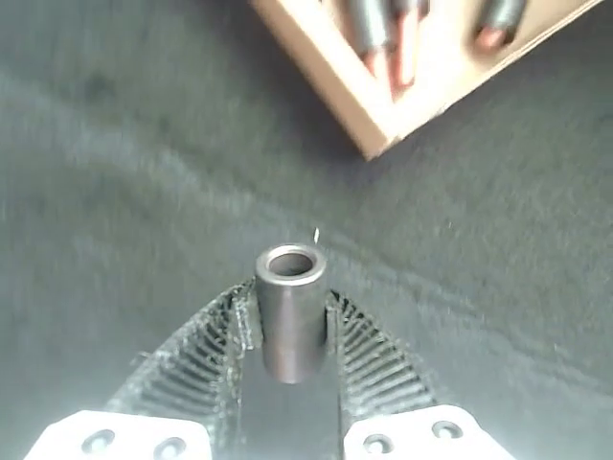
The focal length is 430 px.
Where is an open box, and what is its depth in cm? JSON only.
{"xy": [327, 77], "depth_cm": 16.7}
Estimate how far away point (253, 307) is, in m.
0.122
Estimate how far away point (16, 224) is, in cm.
17.9
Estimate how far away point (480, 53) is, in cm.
19.5
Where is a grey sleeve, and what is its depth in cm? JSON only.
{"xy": [288, 307], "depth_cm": 11.5}
